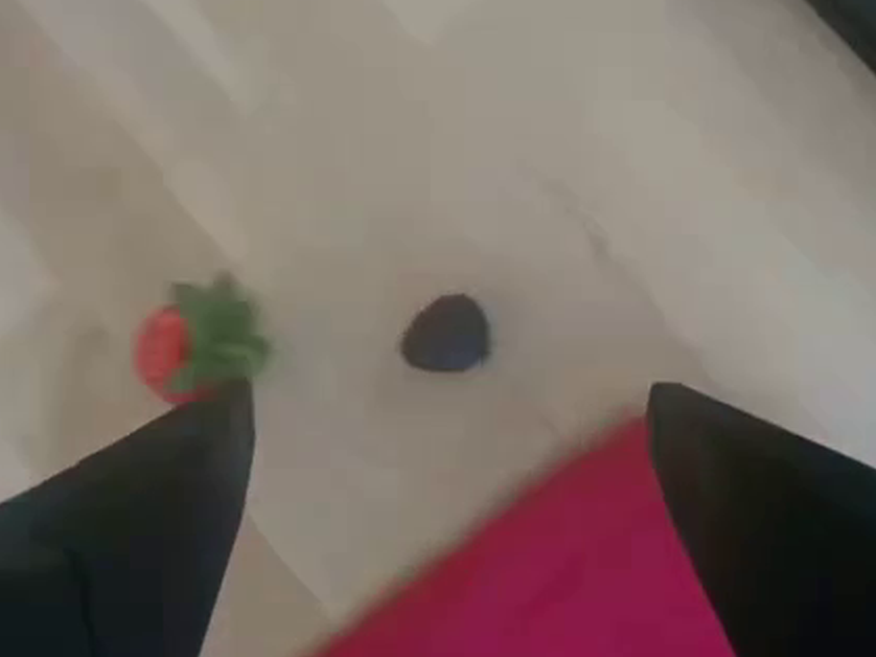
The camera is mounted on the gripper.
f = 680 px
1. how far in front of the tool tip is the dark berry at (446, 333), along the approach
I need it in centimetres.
8.7 centimetres
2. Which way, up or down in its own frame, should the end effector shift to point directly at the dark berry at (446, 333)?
down
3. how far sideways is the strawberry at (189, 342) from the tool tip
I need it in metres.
left by 0.067 metres
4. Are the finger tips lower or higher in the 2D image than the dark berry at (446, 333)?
lower
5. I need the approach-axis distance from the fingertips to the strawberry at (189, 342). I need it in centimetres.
7.6 centimetres
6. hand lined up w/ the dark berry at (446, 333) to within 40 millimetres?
yes
